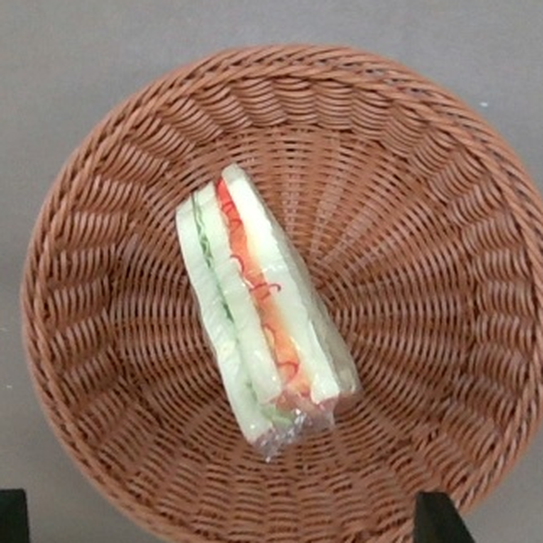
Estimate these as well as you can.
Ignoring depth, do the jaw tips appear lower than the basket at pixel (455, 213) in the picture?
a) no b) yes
b) yes
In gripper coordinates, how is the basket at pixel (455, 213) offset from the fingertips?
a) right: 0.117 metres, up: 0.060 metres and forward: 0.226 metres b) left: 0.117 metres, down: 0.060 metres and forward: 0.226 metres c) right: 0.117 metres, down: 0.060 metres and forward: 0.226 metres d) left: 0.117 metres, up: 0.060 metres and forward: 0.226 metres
a) right: 0.117 metres, up: 0.060 metres and forward: 0.226 metres
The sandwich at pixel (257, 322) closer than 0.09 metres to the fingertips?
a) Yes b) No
b) No
